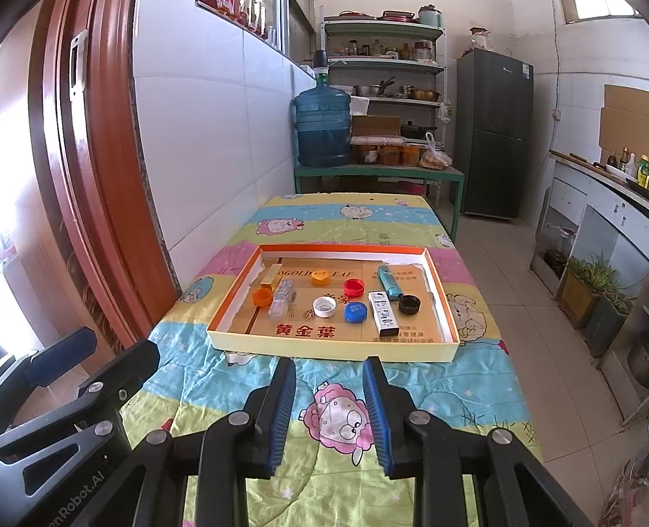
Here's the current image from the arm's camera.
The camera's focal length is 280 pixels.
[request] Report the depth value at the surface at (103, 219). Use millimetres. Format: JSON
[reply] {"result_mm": 286}
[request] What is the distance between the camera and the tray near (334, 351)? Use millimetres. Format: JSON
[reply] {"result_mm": 295}
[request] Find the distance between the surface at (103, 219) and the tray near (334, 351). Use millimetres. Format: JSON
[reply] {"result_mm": 352}
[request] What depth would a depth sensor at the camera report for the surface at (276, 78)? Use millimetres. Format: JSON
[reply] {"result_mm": 901}
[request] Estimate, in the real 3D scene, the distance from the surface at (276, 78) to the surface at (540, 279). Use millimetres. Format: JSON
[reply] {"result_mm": 1728}
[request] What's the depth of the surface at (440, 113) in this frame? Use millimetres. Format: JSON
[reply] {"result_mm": 1890}
